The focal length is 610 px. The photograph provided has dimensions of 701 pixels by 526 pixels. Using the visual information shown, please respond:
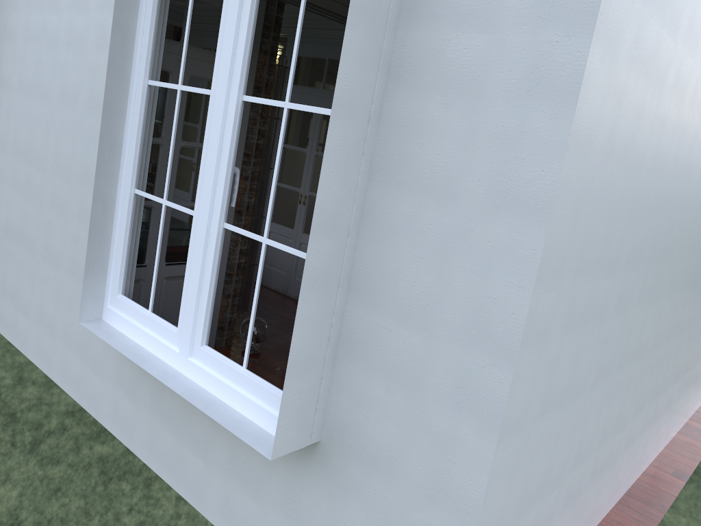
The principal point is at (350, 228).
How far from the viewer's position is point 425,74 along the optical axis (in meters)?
2.07

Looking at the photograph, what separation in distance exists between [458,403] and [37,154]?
11.0 feet

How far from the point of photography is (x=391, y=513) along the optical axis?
85.9 inches

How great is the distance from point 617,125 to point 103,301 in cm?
260

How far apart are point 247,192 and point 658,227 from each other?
116 inches

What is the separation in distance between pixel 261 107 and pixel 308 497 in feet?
9.87

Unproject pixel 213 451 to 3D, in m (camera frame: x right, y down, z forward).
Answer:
(-0.64, 1.04, 2.85)

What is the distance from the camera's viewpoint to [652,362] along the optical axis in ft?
11.3

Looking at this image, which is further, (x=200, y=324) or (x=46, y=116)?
(x=46, y=116)

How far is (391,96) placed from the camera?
7.11 ft

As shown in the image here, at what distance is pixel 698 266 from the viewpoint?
382 cm

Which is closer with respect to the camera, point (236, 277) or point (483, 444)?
point (483, 444)

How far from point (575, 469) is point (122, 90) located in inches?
110

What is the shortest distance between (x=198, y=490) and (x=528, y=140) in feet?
7.41

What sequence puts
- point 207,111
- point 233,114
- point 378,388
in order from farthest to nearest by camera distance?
point 207,111 → point 233,114 → point 378,388

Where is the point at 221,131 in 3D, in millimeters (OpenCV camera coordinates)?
(-548, -416, 2576)

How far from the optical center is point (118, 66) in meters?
2.96

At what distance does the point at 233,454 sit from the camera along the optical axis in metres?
2.75

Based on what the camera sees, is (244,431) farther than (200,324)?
No

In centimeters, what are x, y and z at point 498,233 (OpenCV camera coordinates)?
(47, 1, 190)

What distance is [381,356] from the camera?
2.20 meters

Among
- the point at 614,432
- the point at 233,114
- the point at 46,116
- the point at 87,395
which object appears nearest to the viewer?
the point at 233,114

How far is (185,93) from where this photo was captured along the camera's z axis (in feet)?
13.5
